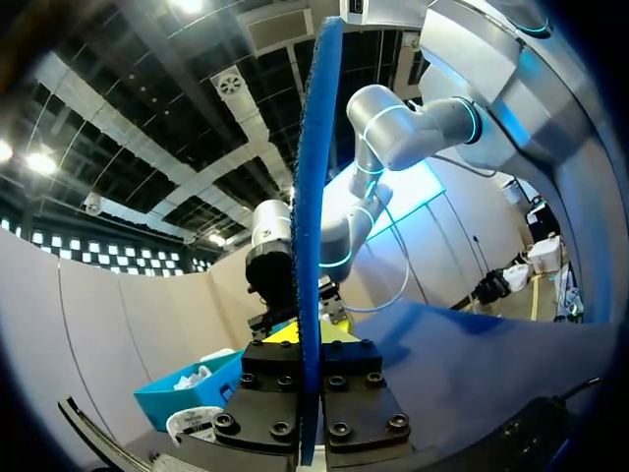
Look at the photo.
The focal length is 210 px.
farther item, the point at 419,221 vs the point at 206,198	The point at 206,198
distance camera to the point at 222,155	15.8 feet
line length the point at 206,198 to the point at 387,133	20.7 feet
Euclidean distance the point at 209,126 to the point at 419,221	15.6 feet
